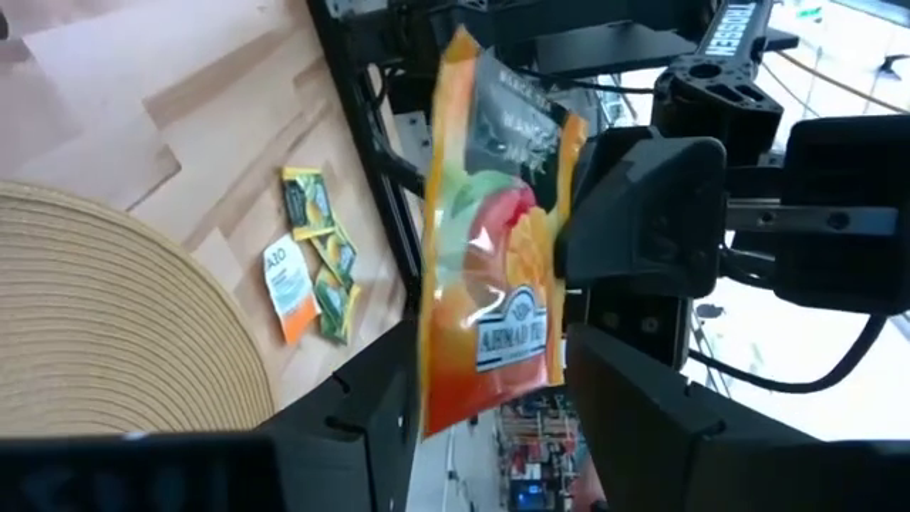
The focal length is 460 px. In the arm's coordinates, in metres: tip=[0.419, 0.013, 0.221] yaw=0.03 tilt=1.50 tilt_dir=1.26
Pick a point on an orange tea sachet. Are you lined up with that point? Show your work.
Orange tea sachet: pixel (489, 249)
Where the gripper would land if it went straight down: (501, 340)
Offset right in the image: about -0.023 m
Offset up in the image: about 0.006 m
Image right, in the arm's axes = (cos(yaw), sin(yaw)) = (cos(0.03), sin(0.03)) = (1.000, 0.030)
Image up, in the arm's axes = (-sin(yaw), cos(yaw)) = (-0.030, 1.000)
Move = offset right * image right + offset up * image up = -0.023 * (1.000, 0.030) + 0.006 * (-0.030, 1.000) = (-0.023, 0.005) m
Goal = tip + move = (0.419, 0.013) + (-0.023, 0.005) = (0.396, 0.018) m
Distance to move = sqrt((-0.023)^2 + 0.005^2) = 0.024 m
Lined up (within 0.02 m)? 0.024 >= 0.02, so no
